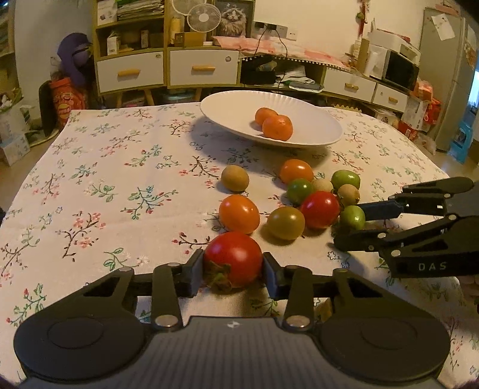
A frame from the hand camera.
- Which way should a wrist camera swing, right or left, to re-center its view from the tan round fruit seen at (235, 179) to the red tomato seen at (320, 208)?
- Right.
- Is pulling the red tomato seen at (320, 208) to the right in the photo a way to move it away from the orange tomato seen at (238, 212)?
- Yes.
